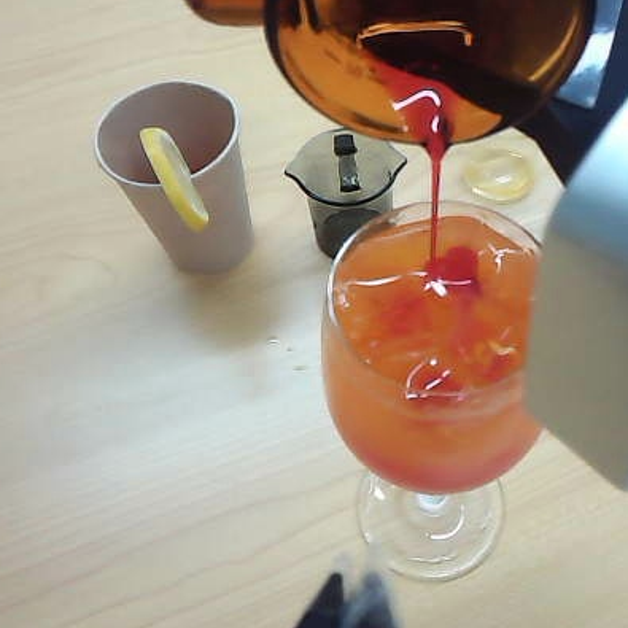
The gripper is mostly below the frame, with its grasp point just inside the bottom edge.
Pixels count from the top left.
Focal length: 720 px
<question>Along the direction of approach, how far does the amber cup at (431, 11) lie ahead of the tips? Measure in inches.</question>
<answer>3.8 in</answer>
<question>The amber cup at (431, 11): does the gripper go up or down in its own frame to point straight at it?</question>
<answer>up</answer>
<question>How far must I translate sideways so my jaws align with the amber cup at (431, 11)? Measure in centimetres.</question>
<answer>1.1 cm right</answer>
